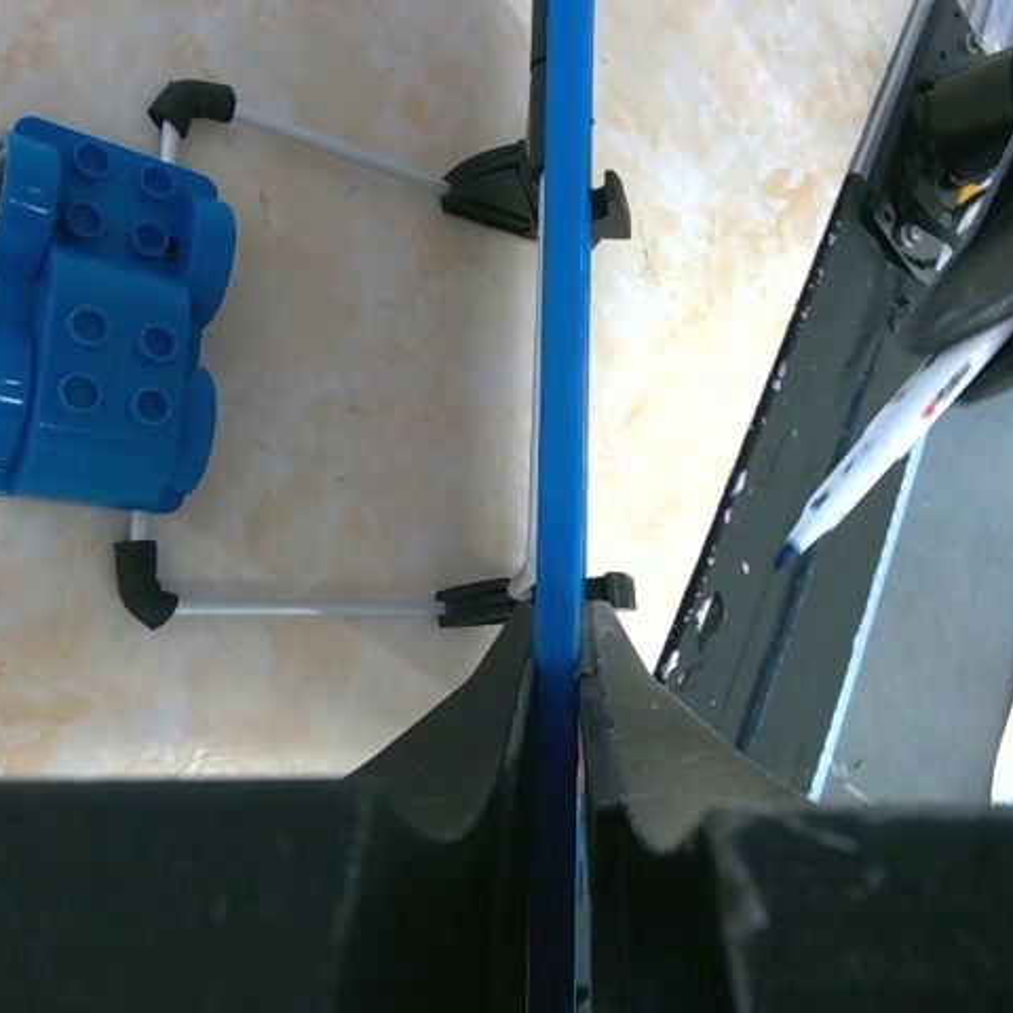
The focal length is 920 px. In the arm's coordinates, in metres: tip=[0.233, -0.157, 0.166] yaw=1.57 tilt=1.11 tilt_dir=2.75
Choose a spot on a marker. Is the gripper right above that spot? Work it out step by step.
Marker: at (952, 368)
Going straight down, the gripper lands at: (243, 616)
Gap right in the picture ≈ 0.090 m
Gap up in the picture ≈ 0.055 m
Picture right, in the arm's axes = (cos(yaw), sin(yaw)) = (cos(1.57), sin(1.57)) = (0.001, 1.000)
Picture up, in the arm's axes = (-sin(yaw), cos(yaw)) = (-1.000, 0.001)
Move = gap right × picture right + gap up × picture up = 0.090 × (0.001, 1.000) + 0.055 × (-1.000, 0.001) = (-0.055, 0.090) m
Target = tip + move = (0.233, -0.157) + (-0.055, 0.090) = (0.178, -0.067) m
Length of the move = √((-0.055)² + 0.090²) = 0.105 m
Lined up (within 0.02 m)? 0.105 ≥ 0.02, so no
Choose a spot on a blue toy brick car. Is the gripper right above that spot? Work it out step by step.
Blue toy brick car: at (108, 222)
Going straight down, the gripper lands at: (243, 616)
Gap right in the picture ≈ -0.048 m
Gap up in the picture ≈ 0.100 m
Picture right, in the arm's axes = (cos(yaw), sin(yaw)) = (cos(1.57), sin(1.57)) = (0.001, 1.000)
Picture up, in the arm's axes = (-sin(yaw), cos(yaw)) = (-1.000, 0.001)
Move = gap right × picture right + gap up × picture up = -0.048 × (0.001, 1.000) + 0.100 × (-1.000, 0.001) = (-0.100, -0.048) m
Target = tip + move = (0.233, -0.157) + (-0.100, -0.048) = (0.133, -0.205) m
Length of the move = √((-0.100)² + (-0.048)²) = 0.111 m
Lined up (within 0.02 m)? 0.111 ≥ 0.02, so no
